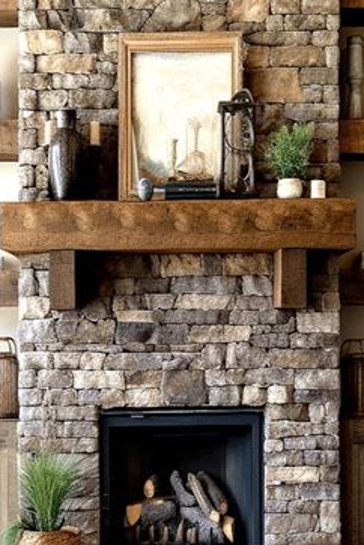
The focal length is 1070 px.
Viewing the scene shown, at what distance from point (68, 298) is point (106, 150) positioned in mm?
662

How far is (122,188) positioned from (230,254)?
513 millimetres

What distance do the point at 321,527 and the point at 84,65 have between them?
2.10 m

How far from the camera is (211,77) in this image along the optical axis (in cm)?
437

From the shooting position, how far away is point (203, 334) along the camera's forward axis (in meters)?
4.33

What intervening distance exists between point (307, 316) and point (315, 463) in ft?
1.95

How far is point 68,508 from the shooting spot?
429cm

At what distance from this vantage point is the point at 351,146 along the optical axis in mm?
4475

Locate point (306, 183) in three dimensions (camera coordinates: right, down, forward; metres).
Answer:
(0.50, -0.35, 4.28)

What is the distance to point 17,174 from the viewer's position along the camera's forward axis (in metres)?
4.76

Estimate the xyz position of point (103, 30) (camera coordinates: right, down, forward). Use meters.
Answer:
(-0.32, -0.99, 4.37)

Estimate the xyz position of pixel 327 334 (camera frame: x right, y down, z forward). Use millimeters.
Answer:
(588, 250, 4336)

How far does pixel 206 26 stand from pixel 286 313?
1.21 meters

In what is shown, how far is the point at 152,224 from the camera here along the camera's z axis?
13.4ft

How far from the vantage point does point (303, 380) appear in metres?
4.32

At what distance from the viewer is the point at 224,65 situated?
4358 mm

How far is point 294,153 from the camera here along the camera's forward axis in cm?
418

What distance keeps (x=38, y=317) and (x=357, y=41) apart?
5.89 feet
